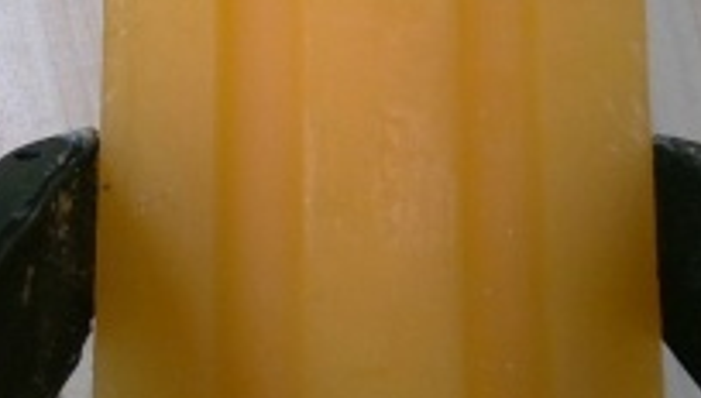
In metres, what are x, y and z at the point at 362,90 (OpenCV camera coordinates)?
(0.001, -0.014, 0.093)

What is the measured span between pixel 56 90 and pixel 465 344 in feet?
0.437

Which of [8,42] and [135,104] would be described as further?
[8,42]

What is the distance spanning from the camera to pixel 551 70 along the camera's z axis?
0.310 feet

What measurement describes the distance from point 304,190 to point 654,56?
14.2 centimetres

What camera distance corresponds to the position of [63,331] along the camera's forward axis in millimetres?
80

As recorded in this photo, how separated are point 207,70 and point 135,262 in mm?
22

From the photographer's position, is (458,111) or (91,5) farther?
(91,5)

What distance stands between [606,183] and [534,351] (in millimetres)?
21

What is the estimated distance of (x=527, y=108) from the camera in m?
0.096

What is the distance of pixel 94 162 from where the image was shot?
8.5cm

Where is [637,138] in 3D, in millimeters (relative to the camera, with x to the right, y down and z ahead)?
(31, -7, 83)

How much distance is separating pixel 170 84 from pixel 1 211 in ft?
0.069

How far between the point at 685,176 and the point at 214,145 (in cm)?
5.3

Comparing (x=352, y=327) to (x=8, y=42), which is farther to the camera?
(x=8, y=42)

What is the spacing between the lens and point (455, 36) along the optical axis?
9.4cm

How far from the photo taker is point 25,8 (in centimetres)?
17.5

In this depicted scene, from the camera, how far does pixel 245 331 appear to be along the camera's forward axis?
0.257ft

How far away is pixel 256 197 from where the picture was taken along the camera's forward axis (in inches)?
3.07

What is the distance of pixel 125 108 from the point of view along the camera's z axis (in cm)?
7.8

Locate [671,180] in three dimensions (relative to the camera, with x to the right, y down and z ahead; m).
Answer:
(0.037, -0.002, 0.090)
